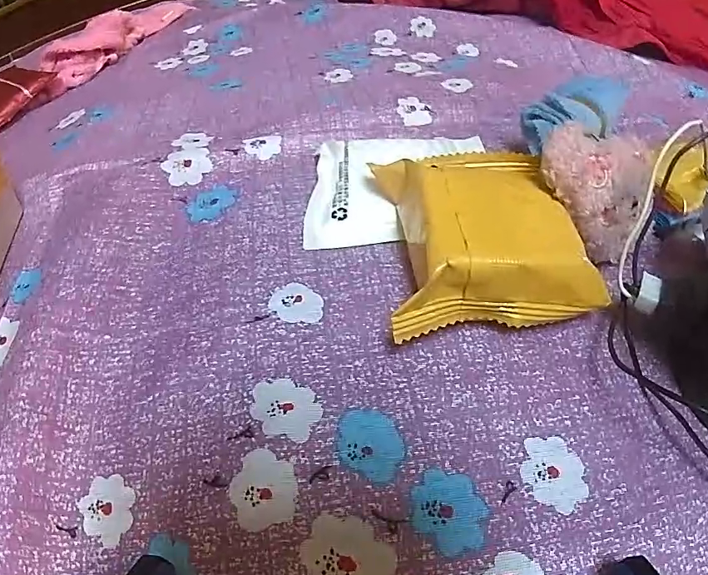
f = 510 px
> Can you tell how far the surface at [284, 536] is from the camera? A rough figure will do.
4 inches.
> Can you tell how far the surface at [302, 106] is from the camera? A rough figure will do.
11 inches.
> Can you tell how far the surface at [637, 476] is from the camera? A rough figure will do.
4 inches.
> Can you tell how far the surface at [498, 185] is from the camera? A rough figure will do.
6 inches.
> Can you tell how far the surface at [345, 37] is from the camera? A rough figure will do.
15 inches.
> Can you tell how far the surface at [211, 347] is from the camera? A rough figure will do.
6 inches.
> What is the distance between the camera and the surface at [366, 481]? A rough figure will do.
5 inches.
